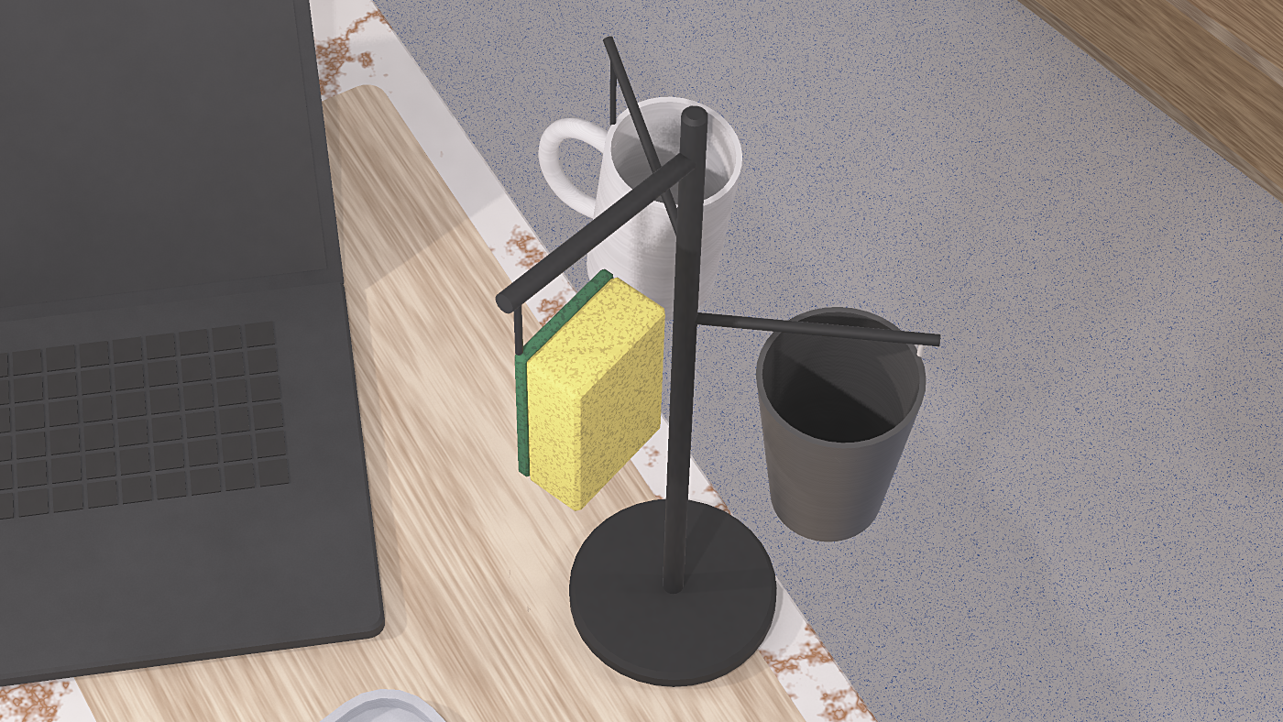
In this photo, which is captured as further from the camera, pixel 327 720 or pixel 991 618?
pixel 991 618

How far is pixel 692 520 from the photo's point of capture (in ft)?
5.119

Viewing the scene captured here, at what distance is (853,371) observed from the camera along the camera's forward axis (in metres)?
1.362

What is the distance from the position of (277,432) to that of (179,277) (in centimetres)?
11.7

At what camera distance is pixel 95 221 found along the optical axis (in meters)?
1.612

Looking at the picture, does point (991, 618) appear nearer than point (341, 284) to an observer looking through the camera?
No

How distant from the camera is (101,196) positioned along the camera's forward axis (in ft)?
5.270

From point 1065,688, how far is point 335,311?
2.945ft

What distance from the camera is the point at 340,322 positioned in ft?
5.363

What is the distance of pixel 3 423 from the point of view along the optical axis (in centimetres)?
159.1

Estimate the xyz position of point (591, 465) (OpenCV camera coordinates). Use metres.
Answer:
(-0.022, 0.046, 1.239)

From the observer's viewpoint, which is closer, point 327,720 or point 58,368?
point 327,720

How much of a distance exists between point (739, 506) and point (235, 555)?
90.6 cm

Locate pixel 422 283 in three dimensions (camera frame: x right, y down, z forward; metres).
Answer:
(-0.130, -0.046, 1.666)

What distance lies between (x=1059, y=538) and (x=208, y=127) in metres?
1.029

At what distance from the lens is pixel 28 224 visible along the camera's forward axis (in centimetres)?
160.8

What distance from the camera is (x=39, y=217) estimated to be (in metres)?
1.607

